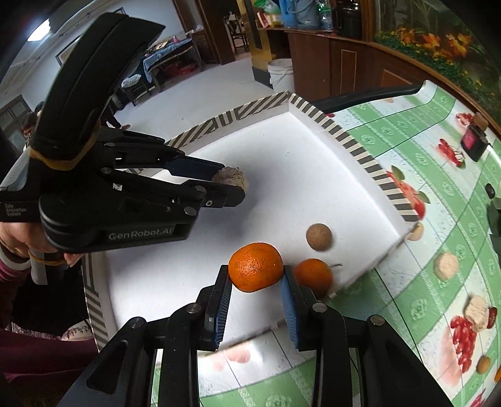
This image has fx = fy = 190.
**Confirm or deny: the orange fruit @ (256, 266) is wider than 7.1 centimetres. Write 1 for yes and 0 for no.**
0

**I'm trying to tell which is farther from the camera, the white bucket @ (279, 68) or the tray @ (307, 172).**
white bucket

